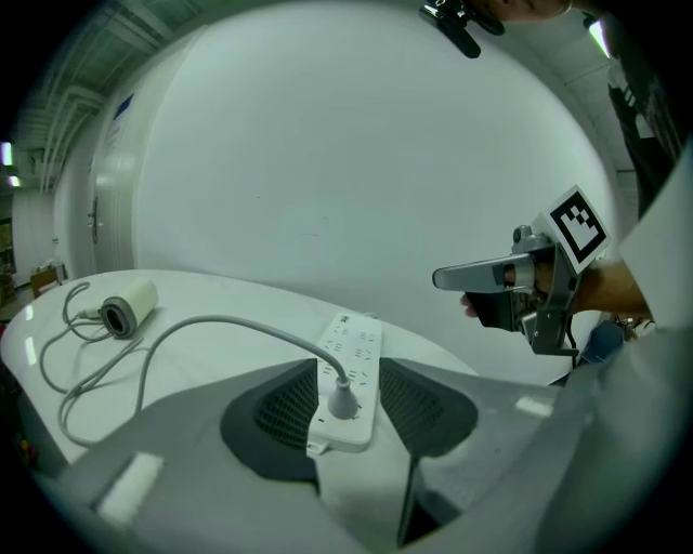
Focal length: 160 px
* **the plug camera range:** 121 mm
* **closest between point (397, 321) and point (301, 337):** point (301, 337)
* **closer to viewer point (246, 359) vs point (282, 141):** point (246, 359)
